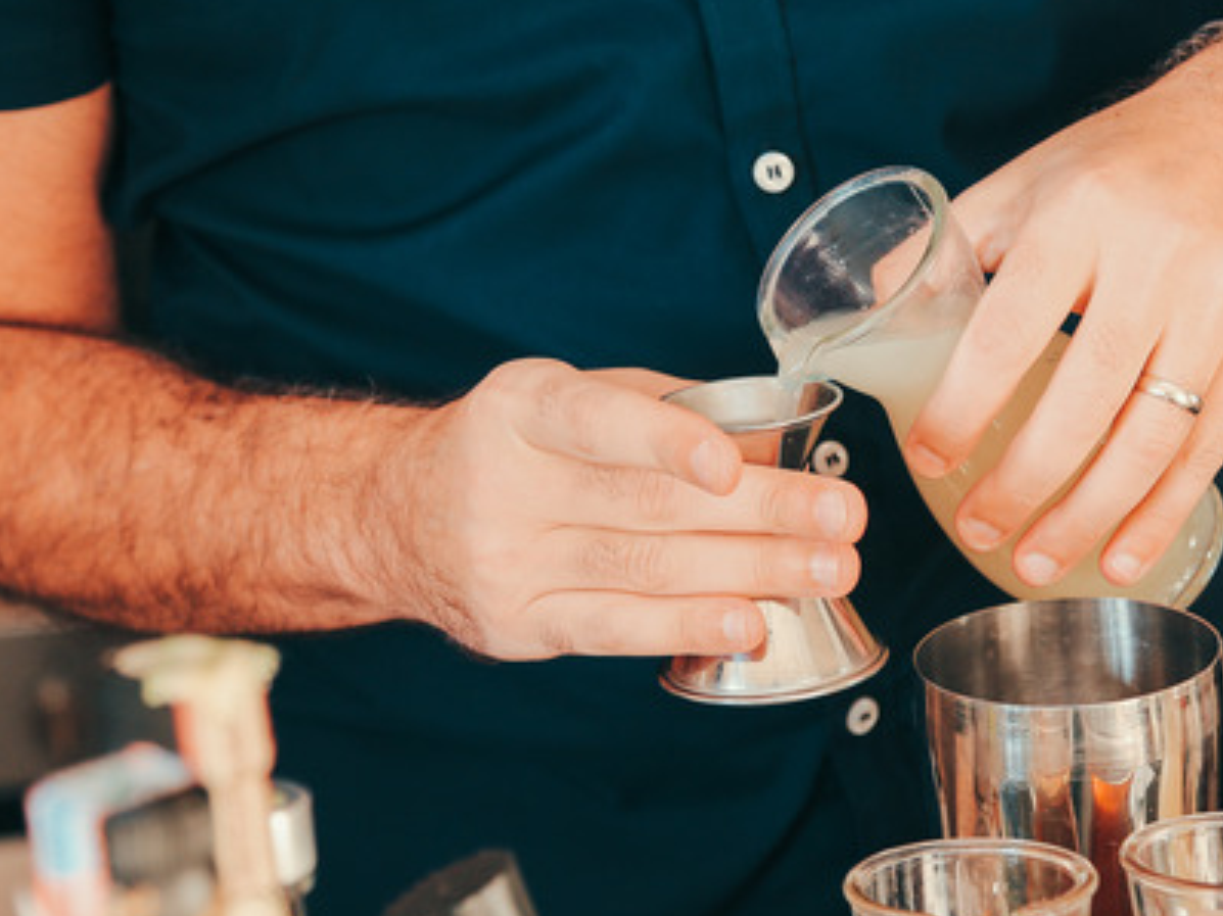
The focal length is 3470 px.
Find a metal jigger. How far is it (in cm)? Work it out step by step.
Position in the image: (792, 623)
Opposite edges: (764, 378), (786, 703)
Span in the image = √((786 − 764)² + (703 − 378)²) = 326 px
Physical span ≈ 9.7 cm
Distance from the camera = focal length × physical span ÷ span in the image = 3470 × 9.7 ÷ 326 = 103.2 cm
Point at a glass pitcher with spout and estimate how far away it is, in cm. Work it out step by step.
Position in the image: (899, 347)
Opposite edges: (801, 219), (1163, 605)
Span in the image = √((1163 − 801)² + (605 − 219)²) = 529 px
Physical span ≈ 16.0 cm
Distance from the camera = focal length × physical span ÷ span in the image = 3470 × 16.0 ÷ 529 = 105.0 cm
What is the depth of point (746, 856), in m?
1.38
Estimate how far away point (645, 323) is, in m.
1.32
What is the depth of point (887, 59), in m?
1.30
